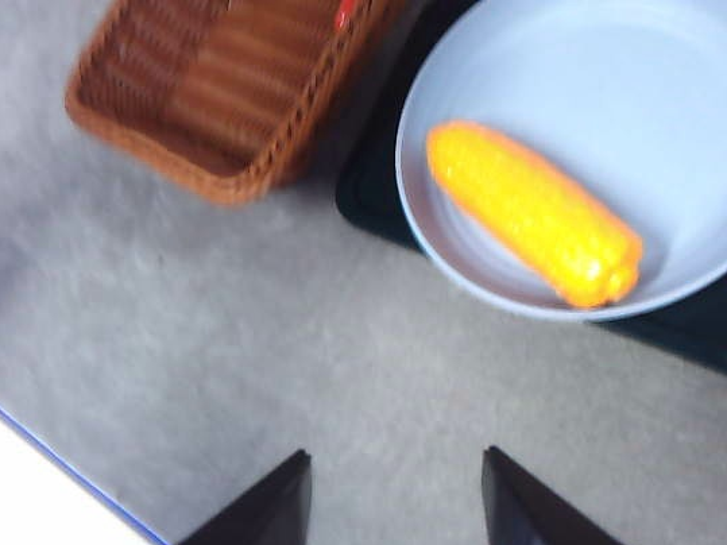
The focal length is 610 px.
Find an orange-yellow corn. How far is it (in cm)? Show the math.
Location: (534, 215)
Edges: (500, 245), (563, 174)
Size in pixels = √((563 - 500)² + (245 - 174)²) = 95 px
Real size ≈ 4.4 cm
Distance from the camera = focal length × real size / size in pixels = 610 × 4.4 / 95 = 28.3 cm
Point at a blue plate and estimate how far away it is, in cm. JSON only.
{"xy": [680, 95], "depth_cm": 31.5}
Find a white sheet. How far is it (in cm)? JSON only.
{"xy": [19, 541], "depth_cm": 40.6}
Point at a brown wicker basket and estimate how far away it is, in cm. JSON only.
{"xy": [209, 95], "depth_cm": 43.2}
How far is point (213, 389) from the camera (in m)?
0.381
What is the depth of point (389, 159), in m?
0.374
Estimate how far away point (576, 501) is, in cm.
29.4
